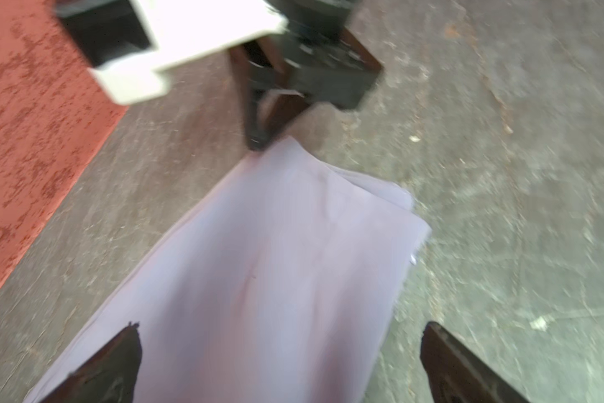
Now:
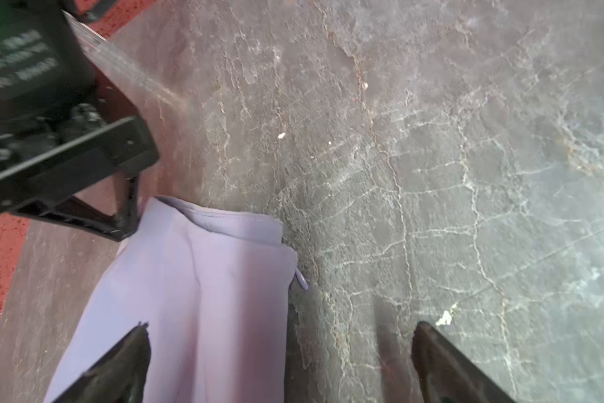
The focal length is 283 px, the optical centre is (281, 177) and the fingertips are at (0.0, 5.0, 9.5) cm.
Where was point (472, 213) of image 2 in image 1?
[586, 258]
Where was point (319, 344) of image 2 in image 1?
[416, 307]
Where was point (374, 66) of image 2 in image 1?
[521, 118]
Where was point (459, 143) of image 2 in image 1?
[588, 204]
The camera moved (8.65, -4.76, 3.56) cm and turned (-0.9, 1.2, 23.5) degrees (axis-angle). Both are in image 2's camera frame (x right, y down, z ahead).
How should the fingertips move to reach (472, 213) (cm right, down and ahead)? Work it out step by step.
Match in image 1: (586, 258)
Lens distortion: small
With the camera's turn undone = (586, 258) rotated by (0.9, -1.2, -23.5) degrees = (579, 128)
Disparity in x = 579 - 472 = 107 px
Pixels from centre = 579 - 281 = 298 px
Depth = (focal length × move right - pixels from centre × move ahead) / disparity = (283 × 8.65 - 298 × 3.56) / 107 = (2447.95 - 1060.88) / 107 = 1387.07 / 107 = 13.0 cm
Right of the camera ≈ 8.8 cm
Down from the camera ≈ 1.5 cm
Offset = (right, down, depth) - fingertips = (8.8, 1.5, 13.0) - (0.0, 5.0, 9.5) = (8.8, -3.5, 3.5) cm
Between the fingers? no
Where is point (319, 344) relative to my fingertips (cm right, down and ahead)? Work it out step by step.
Match in image 1: (416, 307)
Lens distortion: small
With the camera's turn undone = (416, 307) rotated by (0.9, -1.2, -23.5) degrees = (447, 238)
Disparity in x = 447 - 319 = 128 px
Pixels from centre = 447 - 281 = 166 px
Depth = (focal length × move right - pixels from centre × move ahead) / disparity = (283 × 8.65 - 166 × 3.56) / 128 = (2447.95 - 590.96) / 128 = 1856.99 / 128 = 14.5 cm
Right of the camera ≈ 2.0 cm
Down from the camera ≈ 8.0 cm
Offset = (right, down, depth) - fingertips = (2.0, 8.0, 14.5) - (0.0, 5.0, 9.5) = (2.0, 3.0, 5.0) cm
Between the fingers? no
